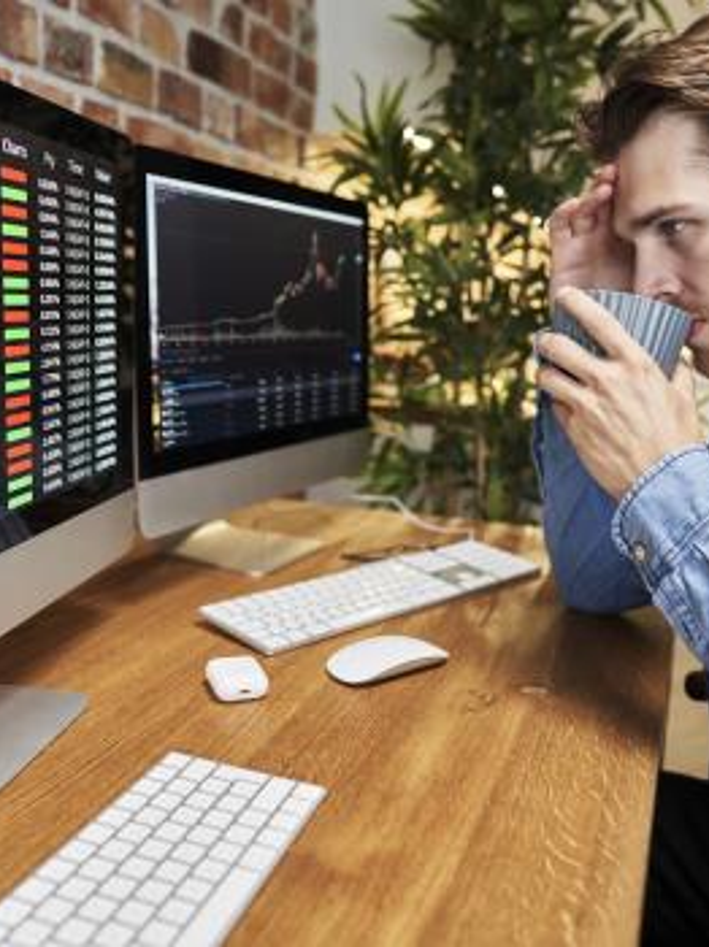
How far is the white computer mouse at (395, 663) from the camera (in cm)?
86.4
